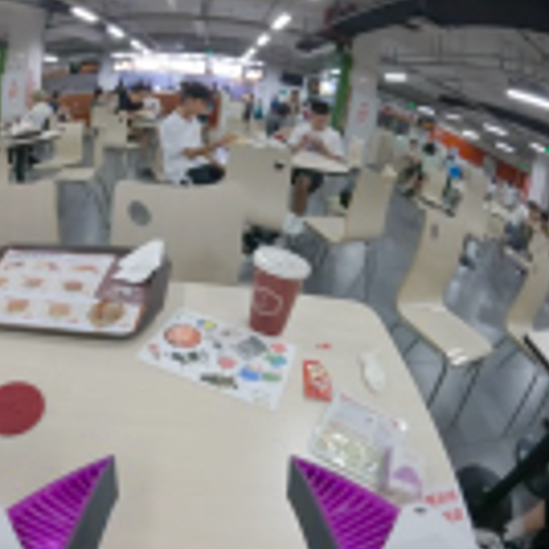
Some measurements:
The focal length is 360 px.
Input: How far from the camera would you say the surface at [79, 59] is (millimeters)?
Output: 5895 mm
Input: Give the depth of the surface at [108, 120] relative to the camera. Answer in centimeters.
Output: 365.6 cm
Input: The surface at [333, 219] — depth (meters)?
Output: 2.408 m
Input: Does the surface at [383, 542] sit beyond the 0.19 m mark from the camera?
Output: no
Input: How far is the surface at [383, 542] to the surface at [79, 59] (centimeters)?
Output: 861.0 cm
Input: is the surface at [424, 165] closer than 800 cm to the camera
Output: yes
